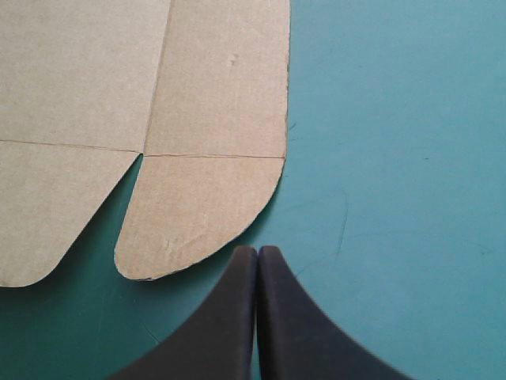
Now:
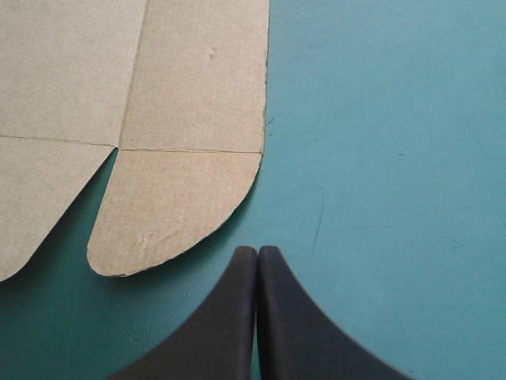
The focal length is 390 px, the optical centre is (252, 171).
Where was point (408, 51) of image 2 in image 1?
[432, 54]
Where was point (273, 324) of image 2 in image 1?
on the gripper
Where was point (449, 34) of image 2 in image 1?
[474, 36]
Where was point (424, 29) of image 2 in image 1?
[448, 32]
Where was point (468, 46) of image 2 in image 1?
[494, 48]
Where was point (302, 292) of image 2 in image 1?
on the gripper
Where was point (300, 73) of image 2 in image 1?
[323, 78]
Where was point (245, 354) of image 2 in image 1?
on the gripper
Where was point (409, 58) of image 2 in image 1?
[433, 61]
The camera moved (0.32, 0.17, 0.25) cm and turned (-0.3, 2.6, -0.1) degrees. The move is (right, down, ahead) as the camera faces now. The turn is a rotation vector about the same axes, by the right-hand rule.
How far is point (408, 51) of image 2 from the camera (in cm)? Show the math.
Same point in image 1: (432, 54)
Lens distortion: small
Corrected for the turn = (432, 54) rotated by (0.3, -2.6, 0.1) degrees = (411, 54)
Shift in x = 411 − 408 = 3 px, too small to triangulate
Depth ≈ 27.6 cm
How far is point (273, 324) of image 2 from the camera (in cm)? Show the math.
Same point in image 1: it moves with the camera, so can't triangulate
Depth ≈ 7.8 cm
